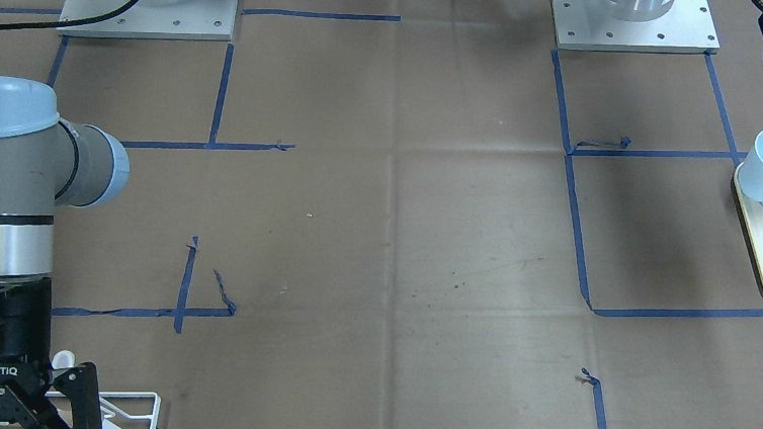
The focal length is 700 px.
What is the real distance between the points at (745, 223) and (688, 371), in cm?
23.0
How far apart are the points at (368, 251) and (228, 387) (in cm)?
23.1
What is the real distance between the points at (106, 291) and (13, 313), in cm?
33.8
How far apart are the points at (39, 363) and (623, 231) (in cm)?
67.4
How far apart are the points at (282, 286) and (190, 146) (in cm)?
24.9
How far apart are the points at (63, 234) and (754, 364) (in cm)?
86.4
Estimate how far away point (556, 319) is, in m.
0.861
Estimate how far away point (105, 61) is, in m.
1.029
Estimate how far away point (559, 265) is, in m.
0.898
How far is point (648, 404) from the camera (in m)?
0.816
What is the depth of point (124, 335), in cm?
82.7
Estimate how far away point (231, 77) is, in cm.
102.7
